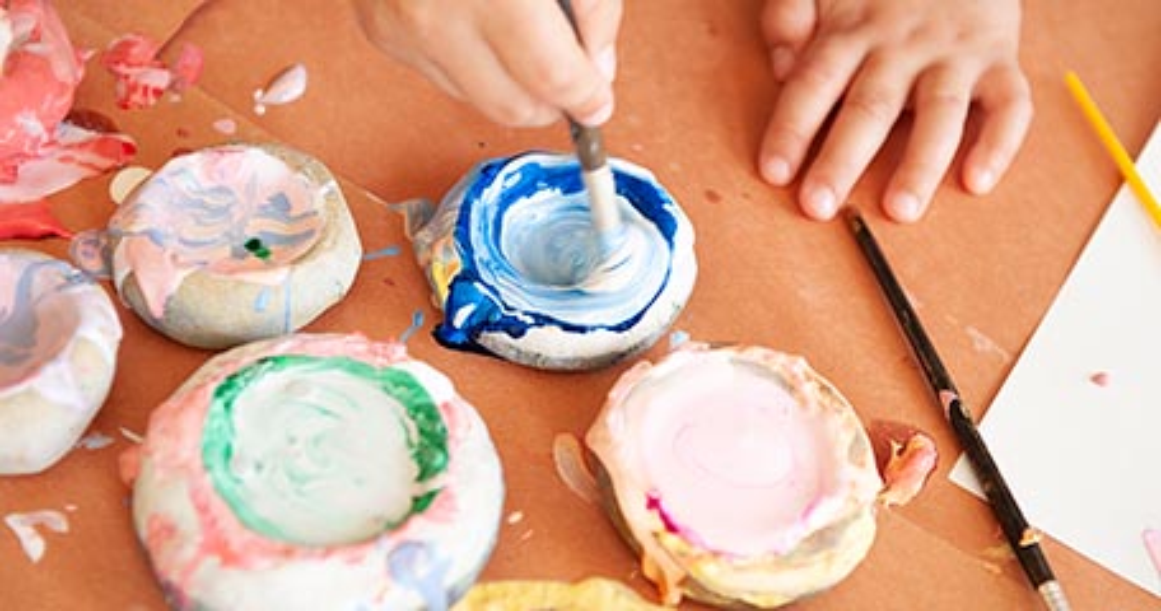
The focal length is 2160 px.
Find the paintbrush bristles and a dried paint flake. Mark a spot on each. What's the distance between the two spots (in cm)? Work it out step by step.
Paintbrush bristles: pixel (602, 199), depth: about 65.1 cm
Dried paint flake: pixel (148, 70), depth: about 70.2 cm
Gap across the image: about 15.4 cm
Depth gap = 70.2 - 65.1 = 5.1 cm
Distance = sqrt(gap across the image^2 + depth gap^2) = sqrt(15.4^2 + 5.1^2) = 16.2 cm
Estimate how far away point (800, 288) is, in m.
0.69
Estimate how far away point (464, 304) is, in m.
0.65
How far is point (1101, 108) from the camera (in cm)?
77.2
